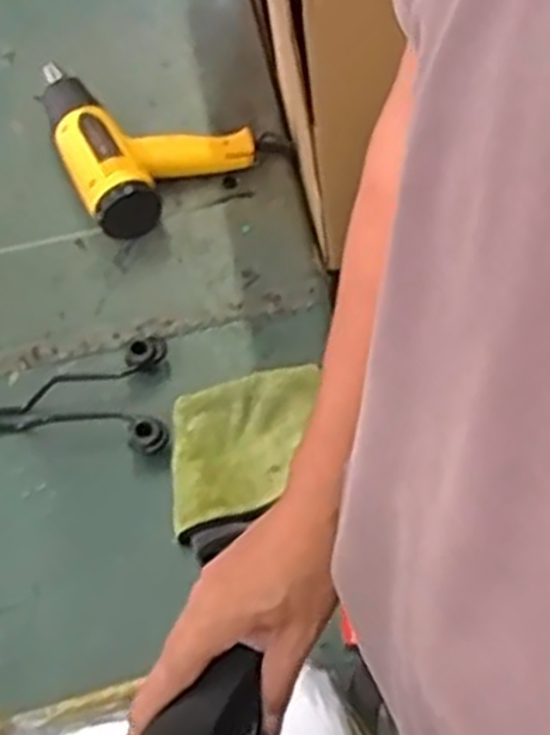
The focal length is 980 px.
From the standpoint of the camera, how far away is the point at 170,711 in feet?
1.960

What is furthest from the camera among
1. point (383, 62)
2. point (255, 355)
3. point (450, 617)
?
point (255, 355)

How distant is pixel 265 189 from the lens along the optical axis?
1.074 metres

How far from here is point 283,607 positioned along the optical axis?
2.011 feet

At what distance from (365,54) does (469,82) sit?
52.5 cm

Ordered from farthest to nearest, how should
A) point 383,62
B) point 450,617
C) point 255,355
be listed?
point 255,355
point 383,62
point 450,617

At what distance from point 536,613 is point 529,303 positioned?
101mm

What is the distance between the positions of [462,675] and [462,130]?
203mm

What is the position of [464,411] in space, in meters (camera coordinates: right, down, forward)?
(0.061, 0.014, 0.315)

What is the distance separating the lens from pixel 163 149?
3.425ft

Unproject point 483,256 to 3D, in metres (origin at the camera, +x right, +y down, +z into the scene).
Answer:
(0.061, -0.032, 0.282)

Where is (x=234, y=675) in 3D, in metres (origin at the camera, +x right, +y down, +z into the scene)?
(-0.024, 0.182, 0.607)

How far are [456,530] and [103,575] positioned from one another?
0.574 m

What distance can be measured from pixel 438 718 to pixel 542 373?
0.201 meters

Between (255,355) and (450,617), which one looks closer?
(450,617)

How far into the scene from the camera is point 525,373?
0.900 feet

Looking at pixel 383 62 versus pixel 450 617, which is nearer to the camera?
pixel 450 617

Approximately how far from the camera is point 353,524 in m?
0.448

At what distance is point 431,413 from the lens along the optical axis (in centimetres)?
33.9

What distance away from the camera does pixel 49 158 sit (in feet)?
3.627

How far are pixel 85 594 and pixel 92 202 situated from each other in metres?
0.393

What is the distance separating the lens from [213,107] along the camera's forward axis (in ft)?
3.780
